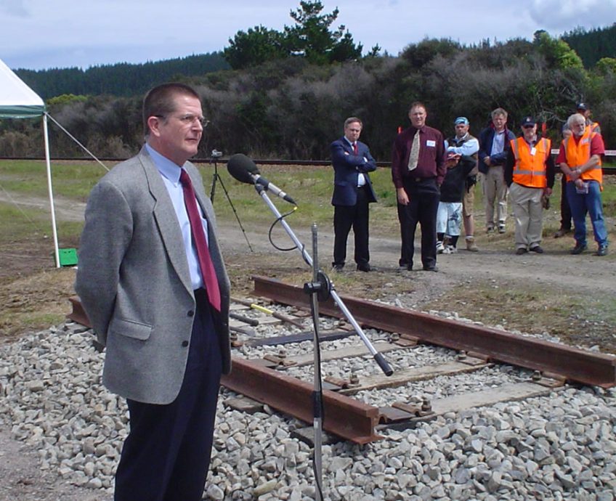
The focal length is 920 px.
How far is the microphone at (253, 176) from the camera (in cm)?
482.8
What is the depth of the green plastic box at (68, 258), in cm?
1321.1
